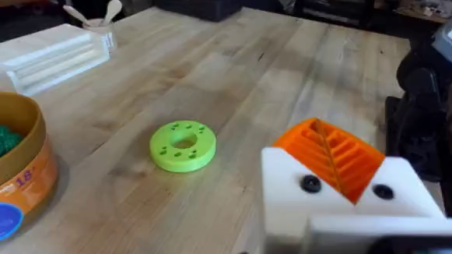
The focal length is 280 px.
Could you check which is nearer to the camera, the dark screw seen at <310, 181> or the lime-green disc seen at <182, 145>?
the dark screw
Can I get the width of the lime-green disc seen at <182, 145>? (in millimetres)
88 millimetres
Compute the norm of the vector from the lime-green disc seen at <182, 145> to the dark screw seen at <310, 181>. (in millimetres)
312 millimetres
